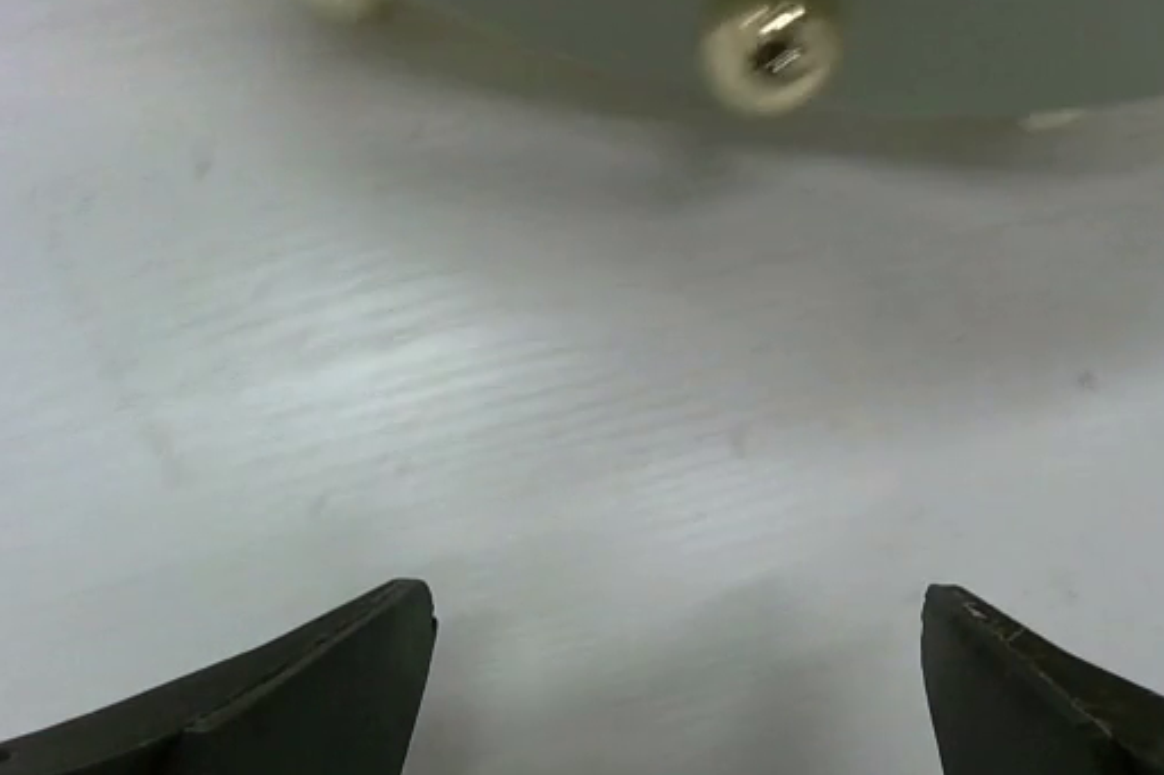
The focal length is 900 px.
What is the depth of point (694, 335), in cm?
20.2
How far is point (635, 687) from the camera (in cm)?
19.7
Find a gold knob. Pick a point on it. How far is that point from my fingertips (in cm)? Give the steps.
Where the fingertips would meet: at (671, 604), depth ≈ 14.9 cm
Gold knob: at (774, 39), depth ≈ 13.5 cm
Forward = object depth − fingertip depth = 13.5 − 14.9 = -1.4 cm
Right of the fingertips ≈ 1.6 cm
Down from the fingertips ≈ -8.7 cm
Total distance = √(forward² + right² + down²) = √((-1.4)² + 1.6² + (-8.7)²) = 9.0 cm
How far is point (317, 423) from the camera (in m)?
0.186
